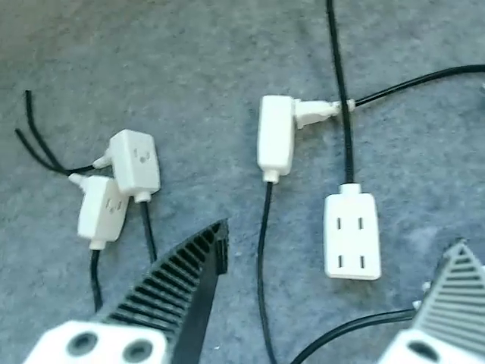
In camera coordinates, the white socket has a depth of 24.4 centimeters.
In camera coordinates, the white two-socket outlet block has a depth of 21.3 centimeters.
In camera coordinates, the plug has a depth of 25.4 centimeters.
The longest side of the white two-socket outlet block is approximately 6.0 centimeters.
A string stretched from the white two-socket outlet block located at column 350, row 235 to the plug located at column 314, row 113 would measure 9.4 centimeters.
